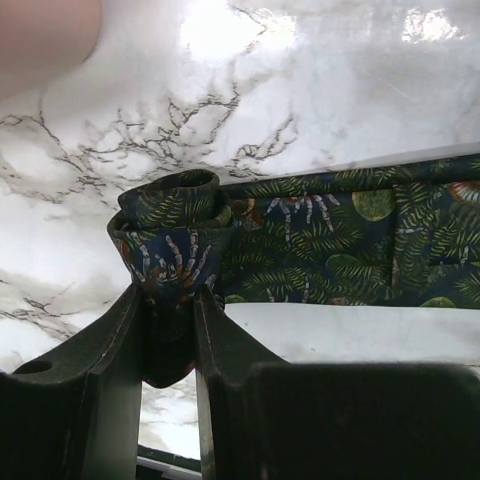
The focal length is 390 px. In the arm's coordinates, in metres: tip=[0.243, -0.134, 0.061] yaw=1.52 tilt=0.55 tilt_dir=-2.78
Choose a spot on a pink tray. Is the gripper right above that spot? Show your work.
Pink tray: pixel (19, 42)
Spot straight below the gripper: (168, 294)
Error right in the image ≈ -0.038 m
Error up in the image ≈ 0.085 m
Image right, in the arm's axes = (cos(yaw), sin(yaw)) = (cos(1.52), sin(1.52)) = (0.051, 0.999)
Image up, in the arm's axes = (-sin(yaw), cos(yaw)) = (-0.999, 0.051)
Move = error right * image right + error up * image up = -0.038 * (0.051, 0.999) + 0.085 * (-0.999, 0.051) = (-0.087, -0.034) m
Goal = tip + move = (0.243, -0.134) + (-0.087, -0.034) = (0.156, -0.168) m
Distance to move = sqrt((-0.087)^2 + (-0.034)^2) = 0.093 m
Lined up (within 0.02 m)? 0.093 >= 0.02, so no
